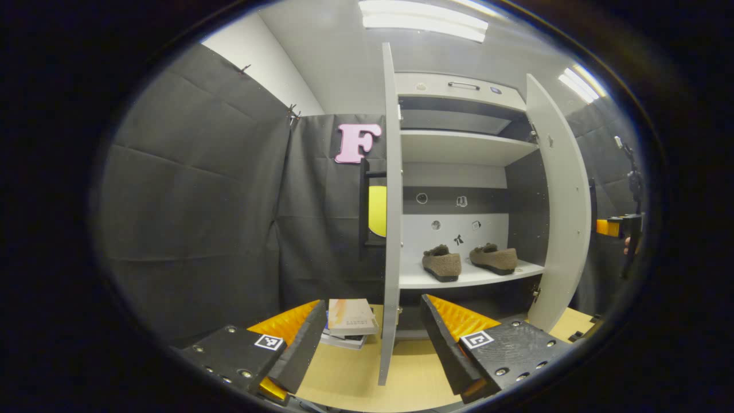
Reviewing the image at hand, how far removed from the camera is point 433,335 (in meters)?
0.099

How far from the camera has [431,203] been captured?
715mm

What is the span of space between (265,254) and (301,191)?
1.747 feet

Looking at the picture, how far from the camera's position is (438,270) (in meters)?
0.487

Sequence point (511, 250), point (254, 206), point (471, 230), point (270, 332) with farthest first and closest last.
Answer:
point (254, 206)
point (471, 230)
point (511, 250)
point (270, 332)

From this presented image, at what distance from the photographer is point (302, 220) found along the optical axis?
115.5 centimetres

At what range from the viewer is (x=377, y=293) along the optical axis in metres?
1.099

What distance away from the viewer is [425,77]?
0.498 meters

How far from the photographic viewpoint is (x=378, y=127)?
1.241 meters

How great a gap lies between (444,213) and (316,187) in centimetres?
83.2

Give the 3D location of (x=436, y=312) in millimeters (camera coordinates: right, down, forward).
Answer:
(54, 94, 116)

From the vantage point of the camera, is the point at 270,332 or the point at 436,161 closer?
the point at 270,332

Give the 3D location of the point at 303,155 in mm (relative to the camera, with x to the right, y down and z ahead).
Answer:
(-461, -435, 1216)

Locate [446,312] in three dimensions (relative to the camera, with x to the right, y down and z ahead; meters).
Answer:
(0.064, 0.095, 0.116)

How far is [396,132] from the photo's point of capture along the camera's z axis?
0.717ft

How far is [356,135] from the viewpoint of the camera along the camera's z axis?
1.234 m

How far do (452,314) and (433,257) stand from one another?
1.515 ft

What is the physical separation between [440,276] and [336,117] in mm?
1401

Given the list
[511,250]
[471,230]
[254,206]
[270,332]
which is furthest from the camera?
[254,206]

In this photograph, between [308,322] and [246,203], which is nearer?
[308,322]

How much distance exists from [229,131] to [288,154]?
1.710ft

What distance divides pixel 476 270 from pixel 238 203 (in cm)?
117.9

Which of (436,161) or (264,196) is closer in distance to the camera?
(436,161)
